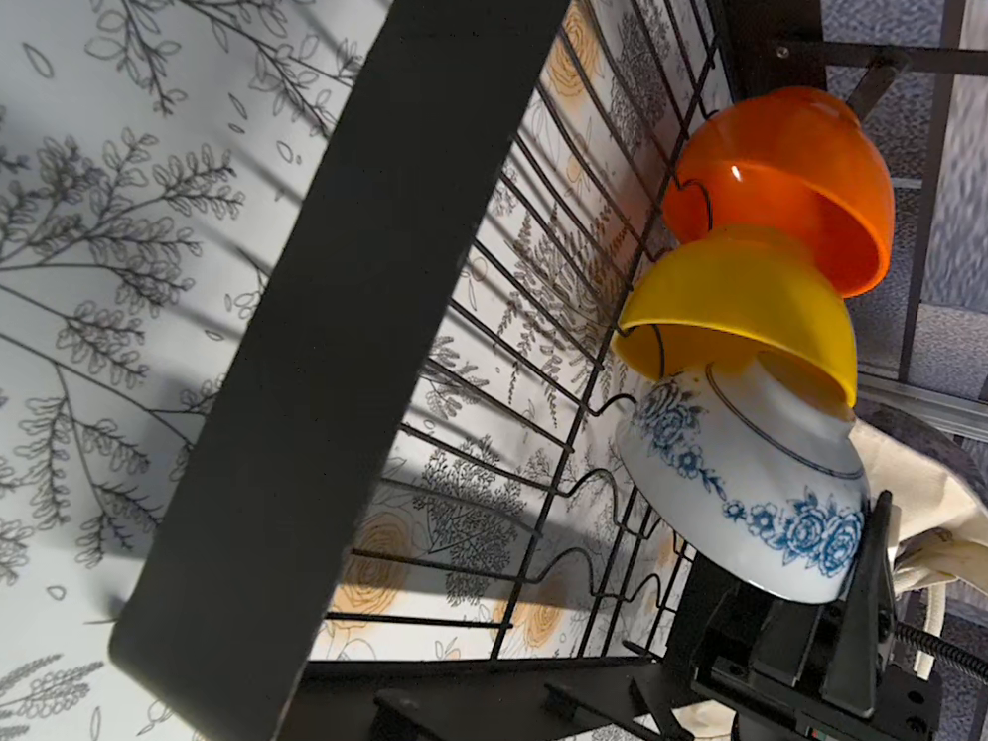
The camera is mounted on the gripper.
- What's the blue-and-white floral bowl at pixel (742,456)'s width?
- 91 millimetres.
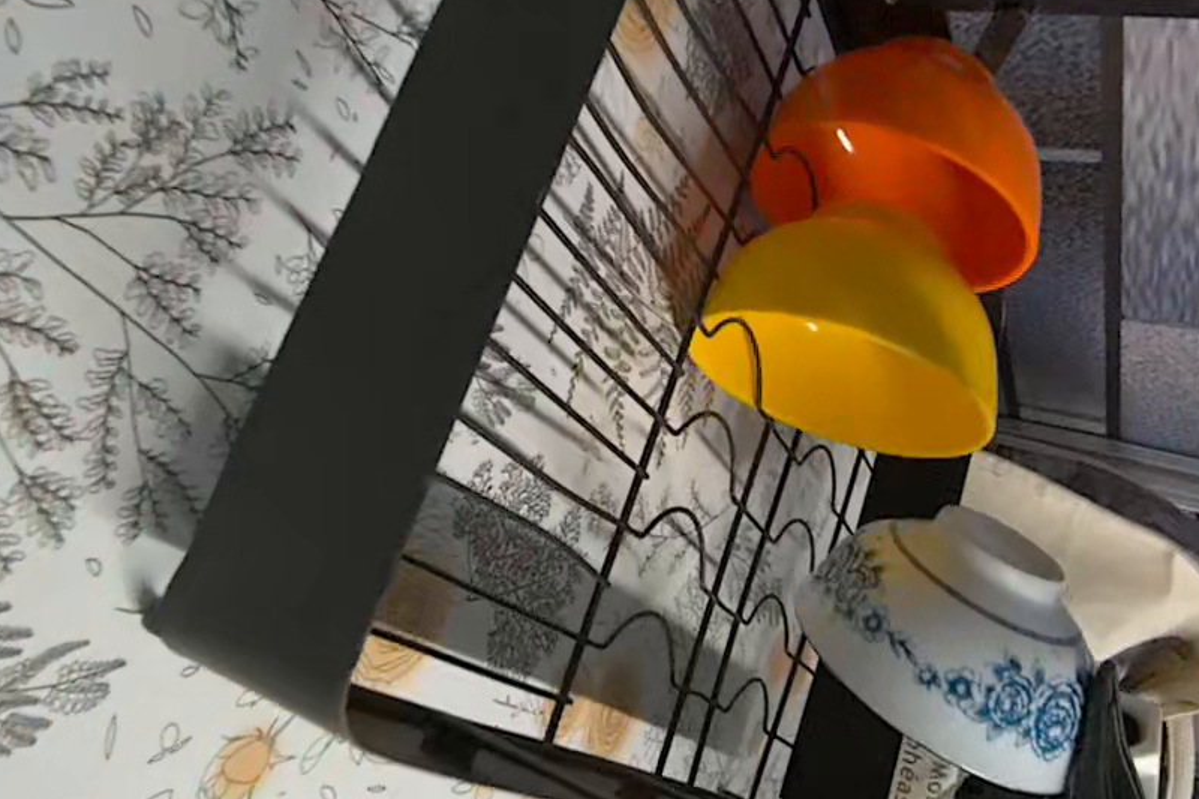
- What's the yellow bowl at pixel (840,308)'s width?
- 92 millimetres.
